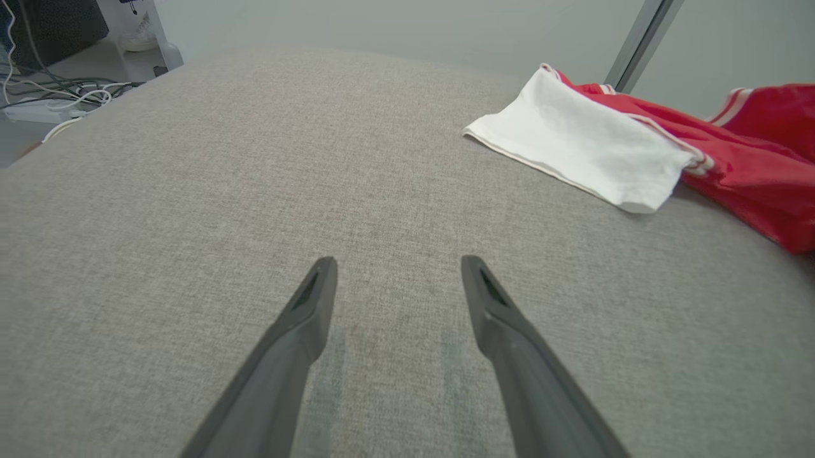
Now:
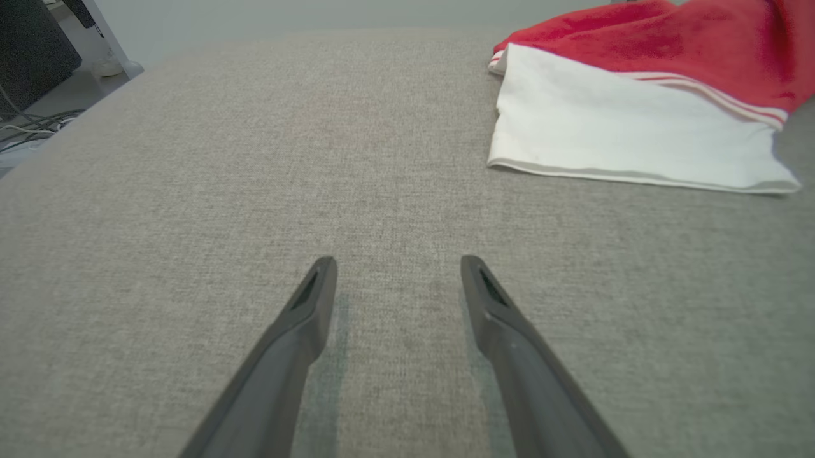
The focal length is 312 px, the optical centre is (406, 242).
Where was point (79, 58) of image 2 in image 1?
[106, 30]
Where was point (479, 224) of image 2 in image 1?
[488, 220]
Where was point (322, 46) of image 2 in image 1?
[367, 66]
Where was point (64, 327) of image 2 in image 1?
[159, 248]
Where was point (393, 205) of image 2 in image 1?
[425, 198]
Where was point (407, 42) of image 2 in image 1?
[438, 76]
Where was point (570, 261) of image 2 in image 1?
[550, 254]
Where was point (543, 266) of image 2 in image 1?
[531, 254]
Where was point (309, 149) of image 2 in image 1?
[360, 147]
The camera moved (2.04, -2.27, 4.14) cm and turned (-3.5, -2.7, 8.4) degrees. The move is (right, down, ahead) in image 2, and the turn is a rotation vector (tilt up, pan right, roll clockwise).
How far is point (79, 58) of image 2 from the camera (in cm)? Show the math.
Same point in image 1: (106, 30)
Lens distortion: too large to triangulate
Depth ≈ 119.3 cm
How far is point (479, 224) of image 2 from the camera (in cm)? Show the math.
Same point in image 1: (488, 220)
Lens distortion: small
With the camera's turn undone = (488, 220) rotated by (3.5, 2.7, -8.4) degrees = (499, 187)
Parallax in y = 187 - 224 = -37 px
Pixels from centre = 187 - 242 = -55 px
Depth = (focal length * move down - pixels from centre * move ahead) / parallax = (312 * (-2.27) - (-55) * 4.14) / (-37) = (-708.24 - (-227.7)) / (-37) = -480.54 / (-37) = 13.0 cm
